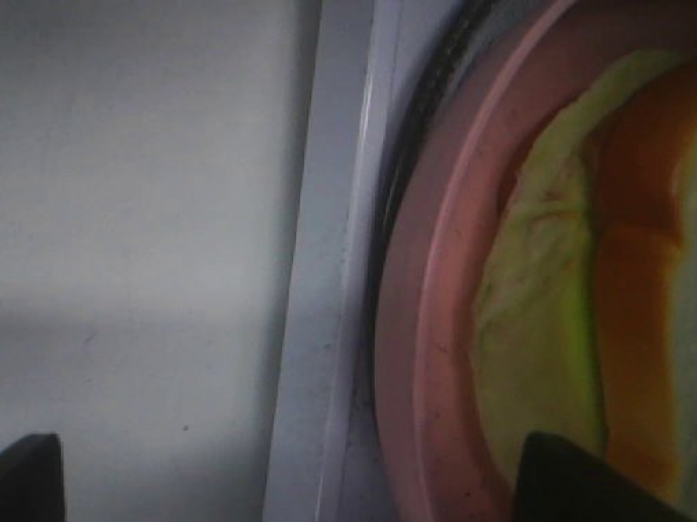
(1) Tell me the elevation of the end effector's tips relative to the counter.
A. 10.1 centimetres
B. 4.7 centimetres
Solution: A. 10.1 centimetres
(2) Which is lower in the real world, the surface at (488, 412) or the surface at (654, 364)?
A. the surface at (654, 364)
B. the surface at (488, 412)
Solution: B. the surface at (488, 412)
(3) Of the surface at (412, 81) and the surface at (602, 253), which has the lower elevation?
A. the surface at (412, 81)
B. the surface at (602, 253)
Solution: A. the surface at (412, 81)
